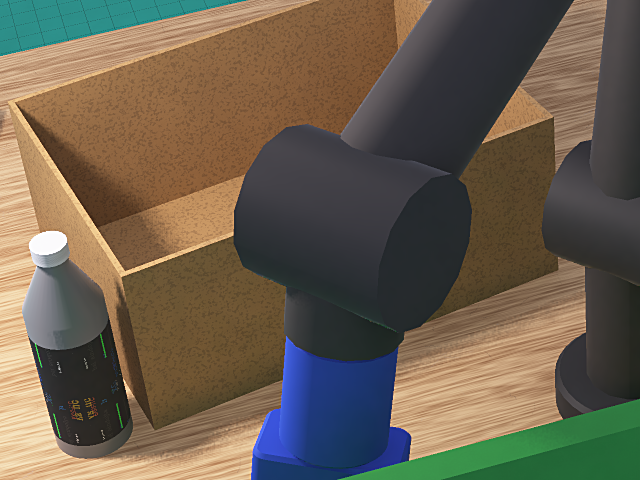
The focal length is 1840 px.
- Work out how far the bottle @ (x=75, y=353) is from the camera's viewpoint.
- 1.48 m
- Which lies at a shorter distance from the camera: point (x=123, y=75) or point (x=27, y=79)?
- point (x=123, y=75)
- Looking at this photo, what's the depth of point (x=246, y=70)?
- 1.78 m
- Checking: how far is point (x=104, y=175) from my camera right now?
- 1.77 m
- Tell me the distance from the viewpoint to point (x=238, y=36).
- 1.75 m
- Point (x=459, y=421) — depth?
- 1.54 m
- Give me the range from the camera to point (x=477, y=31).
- 1.09 m
